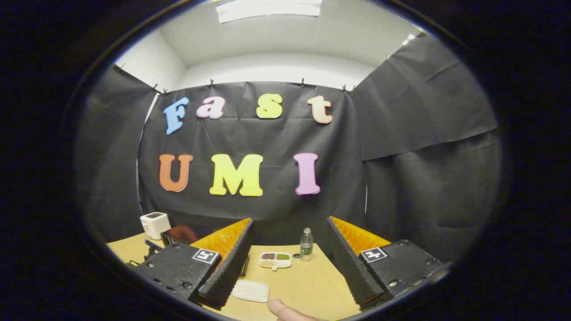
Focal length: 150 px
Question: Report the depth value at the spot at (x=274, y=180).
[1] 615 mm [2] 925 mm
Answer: 2

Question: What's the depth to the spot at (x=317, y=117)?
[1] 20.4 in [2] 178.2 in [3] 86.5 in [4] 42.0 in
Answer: 4

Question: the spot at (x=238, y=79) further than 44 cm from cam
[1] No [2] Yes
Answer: 2

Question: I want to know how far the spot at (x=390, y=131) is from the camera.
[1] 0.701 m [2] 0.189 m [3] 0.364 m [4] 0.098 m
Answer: 1

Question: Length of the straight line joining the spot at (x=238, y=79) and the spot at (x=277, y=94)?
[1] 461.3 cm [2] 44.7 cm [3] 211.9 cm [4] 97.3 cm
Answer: 2

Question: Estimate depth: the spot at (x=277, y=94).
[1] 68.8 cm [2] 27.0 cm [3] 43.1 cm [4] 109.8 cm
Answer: 4

